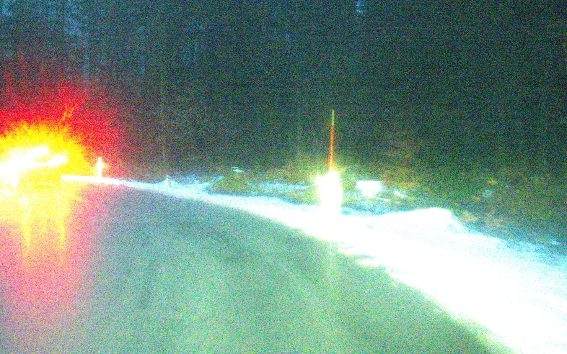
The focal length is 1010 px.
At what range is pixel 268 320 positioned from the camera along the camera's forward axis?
29.6 ft

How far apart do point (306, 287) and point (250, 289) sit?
23.7 inches

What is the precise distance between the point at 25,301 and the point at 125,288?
1.19 metres

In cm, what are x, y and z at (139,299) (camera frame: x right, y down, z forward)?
(-139, 123, 994)

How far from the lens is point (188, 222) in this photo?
64.4ft

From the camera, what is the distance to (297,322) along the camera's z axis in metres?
8.87

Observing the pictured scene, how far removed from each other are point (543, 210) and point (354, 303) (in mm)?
19073

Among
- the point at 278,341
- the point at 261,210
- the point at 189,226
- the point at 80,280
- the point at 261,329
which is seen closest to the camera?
the point at 278,341

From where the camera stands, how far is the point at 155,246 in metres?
15.4

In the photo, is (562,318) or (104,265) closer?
(562,318)

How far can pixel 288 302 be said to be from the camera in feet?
33.0

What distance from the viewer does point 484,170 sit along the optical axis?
111 ft

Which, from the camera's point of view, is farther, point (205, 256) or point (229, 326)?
point (205, 256)

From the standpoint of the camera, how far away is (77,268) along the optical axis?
513 inches

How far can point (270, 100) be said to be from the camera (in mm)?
61756

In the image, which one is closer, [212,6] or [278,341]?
[278,341]

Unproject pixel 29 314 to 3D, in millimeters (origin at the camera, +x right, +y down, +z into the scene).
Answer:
(-2330, 1295, 9330)

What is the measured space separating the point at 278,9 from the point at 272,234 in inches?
1217

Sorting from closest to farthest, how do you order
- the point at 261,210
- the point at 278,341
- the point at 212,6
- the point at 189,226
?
the point at 278,341
the point at 189,226
the point at 261,210
the point at 212,6

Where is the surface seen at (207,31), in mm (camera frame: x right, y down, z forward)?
(-3985, -7551, 54149)

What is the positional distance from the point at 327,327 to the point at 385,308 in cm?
119

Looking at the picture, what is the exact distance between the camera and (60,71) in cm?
7739

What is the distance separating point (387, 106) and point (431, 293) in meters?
19.6
